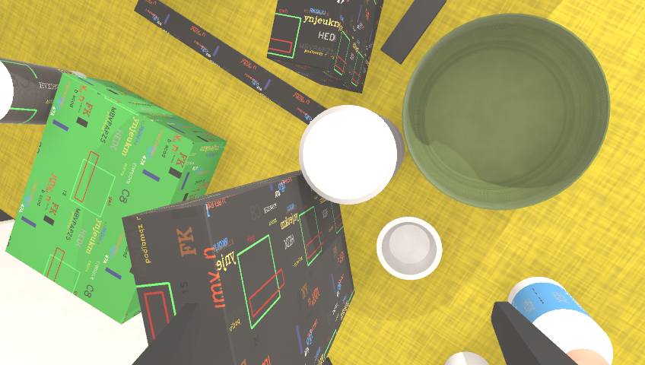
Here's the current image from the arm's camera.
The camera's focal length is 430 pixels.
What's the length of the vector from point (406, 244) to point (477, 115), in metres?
0.130 meters.
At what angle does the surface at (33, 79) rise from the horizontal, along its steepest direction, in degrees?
90 deg.
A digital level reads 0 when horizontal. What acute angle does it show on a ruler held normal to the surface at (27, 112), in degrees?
0 deg.
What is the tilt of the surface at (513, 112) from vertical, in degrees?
90 deg.
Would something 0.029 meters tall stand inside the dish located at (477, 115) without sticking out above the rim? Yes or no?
Yes.
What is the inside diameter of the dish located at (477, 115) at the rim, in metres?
0.142 meters.
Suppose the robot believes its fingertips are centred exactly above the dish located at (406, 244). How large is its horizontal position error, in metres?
0.038 meters.
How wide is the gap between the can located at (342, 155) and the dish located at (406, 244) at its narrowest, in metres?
0.033 meters.
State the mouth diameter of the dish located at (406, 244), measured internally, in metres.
0.048 meters.
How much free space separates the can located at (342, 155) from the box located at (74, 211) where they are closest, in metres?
0.109 meters.
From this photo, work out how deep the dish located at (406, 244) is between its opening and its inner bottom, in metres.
0.016 meters.
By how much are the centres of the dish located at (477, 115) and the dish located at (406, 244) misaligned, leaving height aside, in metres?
0.132 meters.
